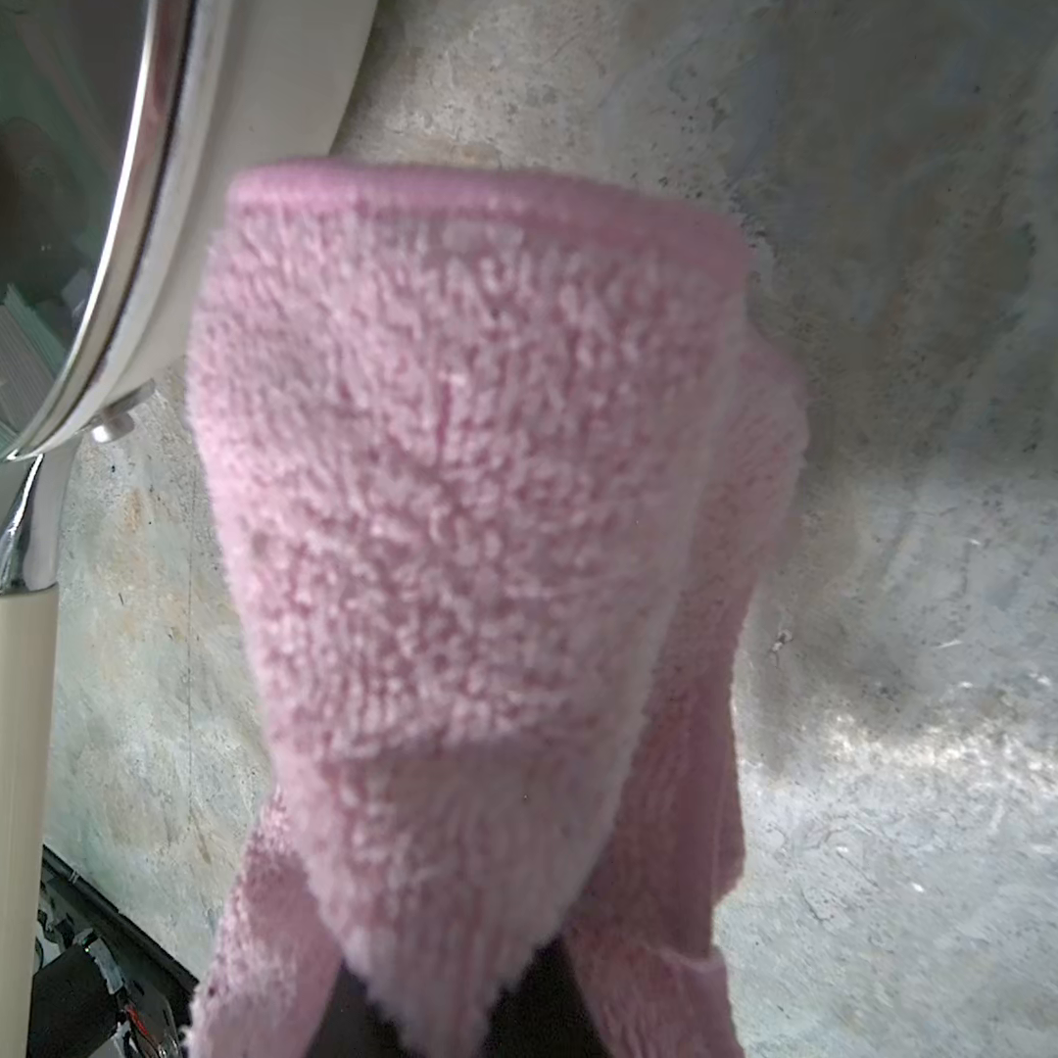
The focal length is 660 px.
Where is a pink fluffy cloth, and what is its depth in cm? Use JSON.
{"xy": [502, 407], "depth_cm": 5.5}
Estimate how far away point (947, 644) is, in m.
0.13
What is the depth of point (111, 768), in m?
0.42
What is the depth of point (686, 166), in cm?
14.0
